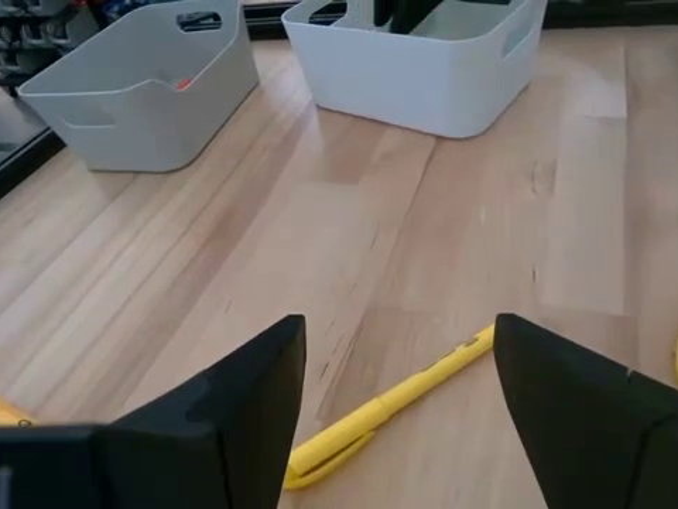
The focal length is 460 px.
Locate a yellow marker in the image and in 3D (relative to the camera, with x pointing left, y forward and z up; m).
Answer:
(387, 410), at (-0.023, 0.211, -0.073)

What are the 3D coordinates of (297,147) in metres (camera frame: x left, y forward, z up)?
(0.036, 0.401, 0.093)

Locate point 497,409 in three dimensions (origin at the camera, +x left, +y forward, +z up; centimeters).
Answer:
(-7.4, 20.8, -7.2)

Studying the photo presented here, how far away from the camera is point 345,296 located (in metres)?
0.28

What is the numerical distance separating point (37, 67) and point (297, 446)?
359.8 cm

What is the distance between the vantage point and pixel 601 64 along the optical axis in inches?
15.61

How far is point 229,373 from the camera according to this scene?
0.08 meters

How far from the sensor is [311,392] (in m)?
0.24

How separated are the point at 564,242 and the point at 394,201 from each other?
0.381 feet

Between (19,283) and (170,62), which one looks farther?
(170,62)

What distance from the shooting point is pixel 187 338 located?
278mm

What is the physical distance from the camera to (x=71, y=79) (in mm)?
442

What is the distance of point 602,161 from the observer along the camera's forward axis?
0.31m

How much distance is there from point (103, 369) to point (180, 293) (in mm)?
63

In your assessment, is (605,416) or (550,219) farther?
(550,219)

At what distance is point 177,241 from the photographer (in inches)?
13.66

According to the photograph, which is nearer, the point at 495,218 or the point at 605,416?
the point at 605,416

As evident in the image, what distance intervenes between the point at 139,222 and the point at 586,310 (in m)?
0.33
